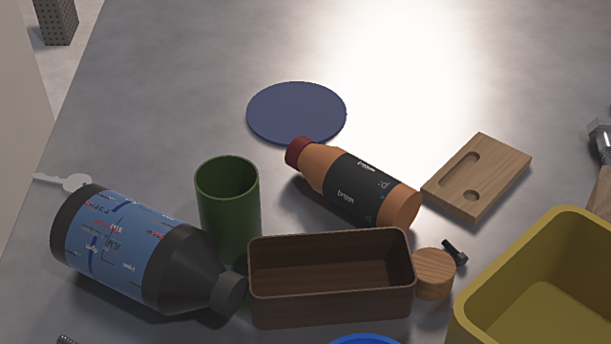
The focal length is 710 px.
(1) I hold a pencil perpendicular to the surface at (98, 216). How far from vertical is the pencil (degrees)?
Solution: 13 deg
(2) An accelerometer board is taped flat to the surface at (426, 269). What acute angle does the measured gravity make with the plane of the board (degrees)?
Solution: 90 deg
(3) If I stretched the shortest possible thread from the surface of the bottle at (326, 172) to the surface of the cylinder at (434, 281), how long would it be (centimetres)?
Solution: 2.7 cm
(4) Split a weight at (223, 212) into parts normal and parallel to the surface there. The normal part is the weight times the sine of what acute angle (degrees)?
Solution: 0 deg
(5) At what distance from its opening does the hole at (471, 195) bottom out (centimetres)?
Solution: 0.5 cm
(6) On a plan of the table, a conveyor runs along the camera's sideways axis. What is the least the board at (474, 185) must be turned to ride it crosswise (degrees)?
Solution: 40 deg
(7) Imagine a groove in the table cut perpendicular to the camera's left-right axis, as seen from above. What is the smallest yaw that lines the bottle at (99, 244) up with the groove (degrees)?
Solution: 61 deg
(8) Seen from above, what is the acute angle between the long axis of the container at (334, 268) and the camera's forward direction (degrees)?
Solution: 84 deg
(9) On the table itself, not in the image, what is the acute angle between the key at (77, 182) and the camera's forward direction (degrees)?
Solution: 75 deg
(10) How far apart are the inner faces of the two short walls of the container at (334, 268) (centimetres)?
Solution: 11.7 cm
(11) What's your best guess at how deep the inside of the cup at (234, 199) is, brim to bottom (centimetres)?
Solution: 6.9 cm
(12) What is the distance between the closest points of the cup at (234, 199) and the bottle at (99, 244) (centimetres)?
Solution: 0.7 cm
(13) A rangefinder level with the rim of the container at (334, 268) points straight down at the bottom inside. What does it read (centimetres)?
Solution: 3.7 cm
